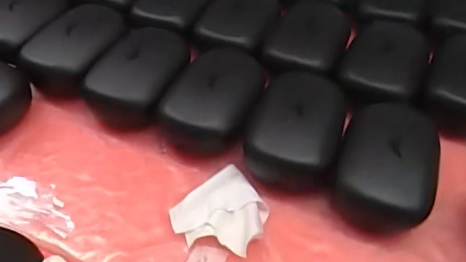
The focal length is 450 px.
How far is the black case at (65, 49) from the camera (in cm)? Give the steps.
Endpoints: (108, 7), (40, 89)
True size ≈ 8.2 cm
Size in pixels = √((108 - 40)² + (89 - 7)²) = 107 px
Depth = focal length · true size / size in pixels = 450 · 8.2 / 107 = 34.5 cm
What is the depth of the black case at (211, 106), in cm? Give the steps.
Endpoints: (246, 54), (177, 143)
True size ≈ 7.9 cm
Size in pixels = √((246 - 177)² + (143 - 54)²) = 113 px
Depth = focal length · true size / size in pixels = 450 · 7.9 / 113 = 31.5 cm
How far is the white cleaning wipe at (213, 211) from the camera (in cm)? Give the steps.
Endpoints: (187, 248), (257, 192)
True size ≈ 5.4 cm
Size in pixels = √((257 - 187)² + (248 - 192)²) = 90 px
Depth = focal length · true size / size in pixels = 450 · 5.4 / 90 = 27.0 cm
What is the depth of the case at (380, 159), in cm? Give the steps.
Endpoints: (386, 102), (386, 232)
True size ≈ 8.0 cm
Size in pixels = 232 - 102 = 130 px
Depth = focal length · true size / size in pixels = 450 · 8.0 / 130 = 27.7 cm
